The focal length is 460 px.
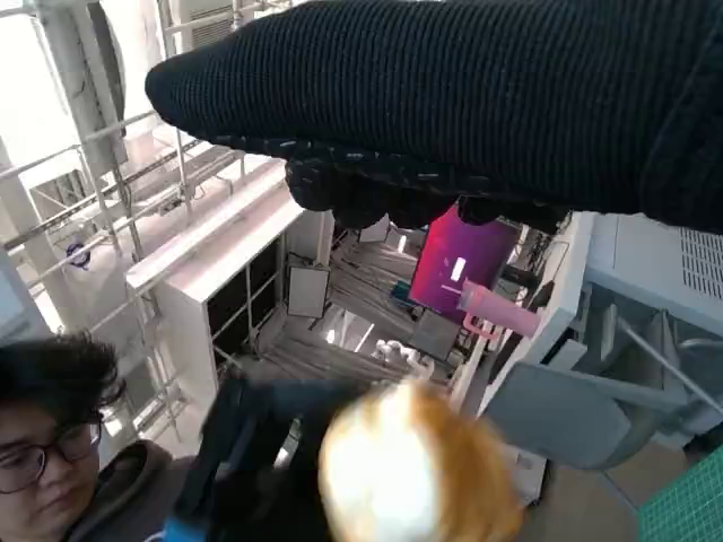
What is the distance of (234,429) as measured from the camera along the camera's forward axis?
178 millimetres

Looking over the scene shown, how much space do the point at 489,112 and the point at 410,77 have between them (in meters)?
0.01

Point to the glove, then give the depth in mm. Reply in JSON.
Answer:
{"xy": [475, 102], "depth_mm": 63}

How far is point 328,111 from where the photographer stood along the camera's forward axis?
0.07 m

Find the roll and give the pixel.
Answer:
(414, 474)

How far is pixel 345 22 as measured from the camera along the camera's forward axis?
0.07 meters

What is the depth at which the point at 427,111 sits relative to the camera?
0.07 metres

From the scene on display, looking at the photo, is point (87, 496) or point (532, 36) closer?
point (532, 36)

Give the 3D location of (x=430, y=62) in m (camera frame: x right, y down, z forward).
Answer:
(0.010, -0.029, 0.064)

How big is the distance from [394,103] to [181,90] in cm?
4.1

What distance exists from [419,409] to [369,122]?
0.249ft

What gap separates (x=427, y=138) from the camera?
6.7cm

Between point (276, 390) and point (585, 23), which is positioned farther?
point (276, 390)

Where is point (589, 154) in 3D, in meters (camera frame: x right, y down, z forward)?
(0.030, -0.015, 0.059)

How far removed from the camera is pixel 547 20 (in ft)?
0.19

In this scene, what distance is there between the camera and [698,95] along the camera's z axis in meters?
0.05

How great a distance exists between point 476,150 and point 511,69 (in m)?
0.01

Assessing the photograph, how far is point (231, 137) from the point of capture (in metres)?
0.08

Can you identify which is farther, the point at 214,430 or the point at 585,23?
the point at 214,430
